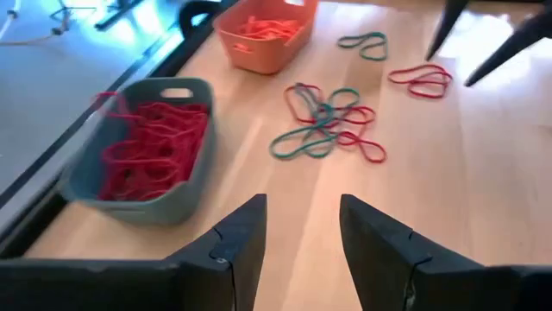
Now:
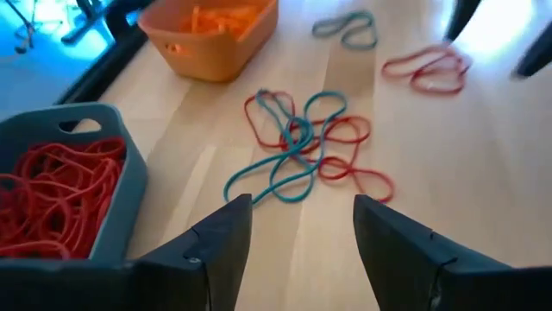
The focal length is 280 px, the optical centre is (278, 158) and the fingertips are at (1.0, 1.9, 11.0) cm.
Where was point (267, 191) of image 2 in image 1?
[300, 148]
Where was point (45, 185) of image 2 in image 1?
[157, 127]
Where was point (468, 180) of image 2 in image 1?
[438, 155]
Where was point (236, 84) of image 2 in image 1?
[278, 77]
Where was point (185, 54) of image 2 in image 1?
[245, 52]
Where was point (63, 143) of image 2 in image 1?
[165, 103]
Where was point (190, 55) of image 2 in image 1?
[248, 53]
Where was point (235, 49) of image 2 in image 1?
[282, 52]
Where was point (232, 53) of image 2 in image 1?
[280, 55]
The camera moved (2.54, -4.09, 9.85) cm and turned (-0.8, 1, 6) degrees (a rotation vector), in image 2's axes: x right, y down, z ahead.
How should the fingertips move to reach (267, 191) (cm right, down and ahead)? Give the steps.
Match in image 1: (300, 148)
Lens distortion: small
Corrected for the turn = (300, 148) rotated by (0.8, -1, -6) degrees = (294, 142)
Disparity in y = 142 - 191 = -49 px
Pixels from centre = 142 - 158 = -16 px
Depth = (focal length * move down - pixels from centre * move ahead) / disparity = (280 * (-4.09) - (-16) * 9.85) / (-49) = (-1145.2 - (-157.6)) / (-49) = -987.6 / (-49) = 20.2 cm
Right of the camera = (x - centre x) * depth / focal length = (267 - 278) * 20.2 / 280 = -0.8 cm
Down from the camera = (y - centre y) * depth / focal length = (191 - 158) * 20.2 / 280 = 2.4 cm
From the fingertips = (right, down, depth) - fingertips = (-0.8, 2.4, 20.2) - (1.0, 1.9, 11.0) = (-1.8, 0.5, 9.2) cm
Between the fingers? no
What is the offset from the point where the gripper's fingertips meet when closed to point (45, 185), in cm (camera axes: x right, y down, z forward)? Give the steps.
Match in image 1: (157, 127)
Lens distortion: small
Corrected for the turn = (157, 127) rotated by (0.8, -1, -6) degrees = (148, 136)
Disparity in x = 148 - 45 = 103 px
Pixels from centre = 148 - 278 = -130 px
Depth = (focal length * move right - pixels from centre * move ahead) / disparity = (280 * 2.54 - (-130) * 9.85) / 103 = (711.2 - (-1280.5)) / 103 = 1991.7 / 103 = 19.3 cm
Right of the camera ~ -16.3 cm
Down from the camera ~ 1.9 cm
From the fingertips = (right, down, depth) - fingertips = (-16.3, 1.9, 19.3) - (1.0, 1.9, 11.0) = (-17.3, 0.0, 8.3) cm
Between the fingers? no
